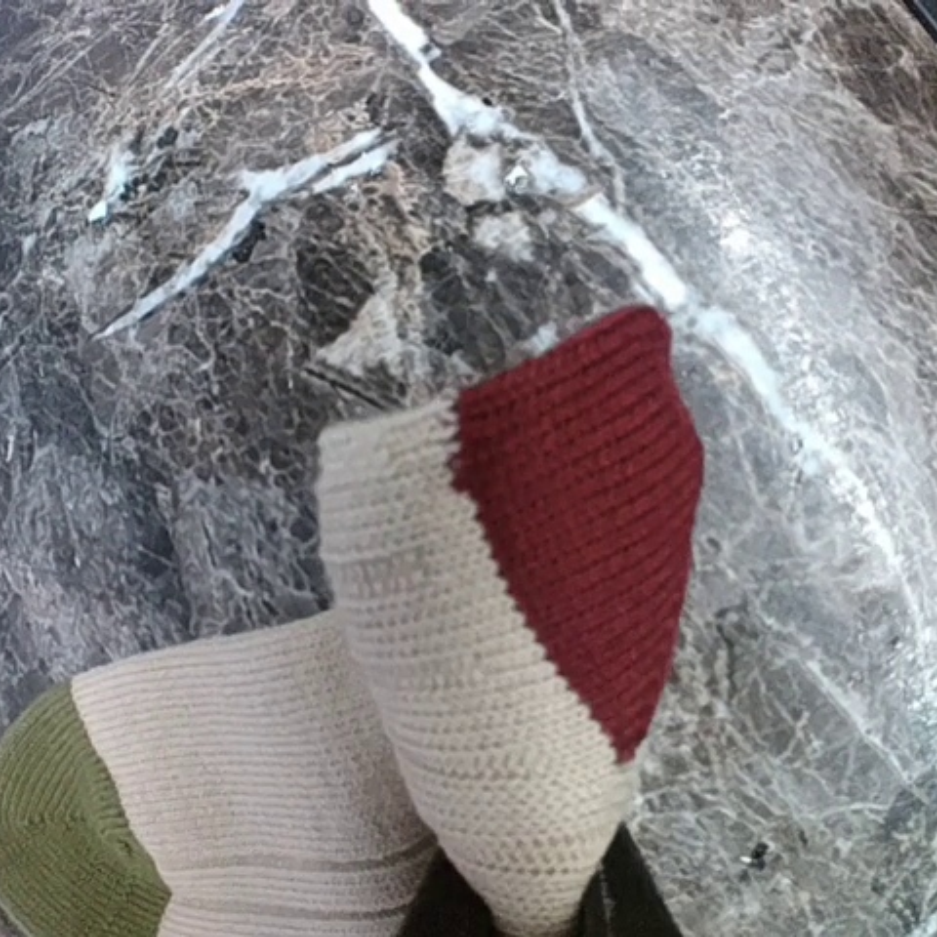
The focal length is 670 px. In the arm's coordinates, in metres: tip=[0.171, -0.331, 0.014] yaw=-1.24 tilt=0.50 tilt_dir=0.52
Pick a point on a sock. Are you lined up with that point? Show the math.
Sock: pixel (510, 518)
Spot straight below the gripper: (539, 826)
Gap right in the image ≈ 0.000 m
Gap up in the image ≈ 0.047 m
Image right, in the arm's axes = (cos(yaw), sin(yaw)) = (cos(-1.24), sin(-1.24)) = (0.325, -0.946)
Image up, in the arm's axes = (-sin(yaw), cos(yaw)) = (0.946, 0.325)
Move = gap right × image right + gap up × image up = 0.000 × (0.325, -0.946) + 0.047 × (0.946, 0.325) = (0.044, 0.015) m
Target = tip + move = (0.171, -0.331) + (0.044, 0.015) = (0.215, -0.316) m
Distance to move = √(0.044² + 0.015²) = 0.046 m
Lined up (within 0.02 m)? 0.046 ≥ 0.02, so no
